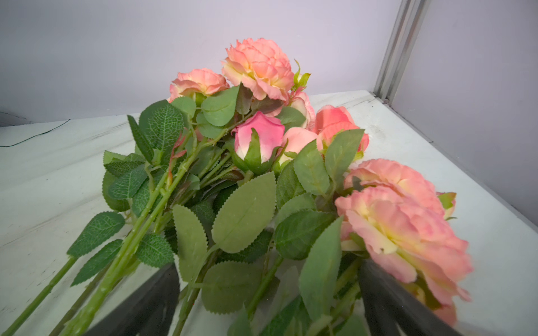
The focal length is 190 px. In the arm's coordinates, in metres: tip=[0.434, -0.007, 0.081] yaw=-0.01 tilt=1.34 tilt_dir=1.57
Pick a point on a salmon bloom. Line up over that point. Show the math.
Salmon bloom: at (401, 220)
Going straight down, the gripper lands at: (269, 312)
Error right in the image ~ 0.071 m
Error up in the image ~ 0.019 m
Image right, in the arm's axes = (cos(yaw), sin(yaw)) = (cos(-0.01), sin(-0.01)) = (1.000, -0.010)
Image up, in the arm's axes = (-sin(yaw), cos(yaw)) = (0.010, 1.000)
Move = error right * image right + error up * image up = 0.071 * (1.000, -0.010) + 0.019 * (0.010, 1.000) = (0.071, 0.018) m
New position = tip + move = (0.434, -0.007) + (0.071, 0.018) = (0.505, 0.011) m
Distance to move = sqrt(0.071**2 + 0.018**2) = 0.073 m
Lined up already (within 0.02 m)? 0.073 >= 0.02, so no
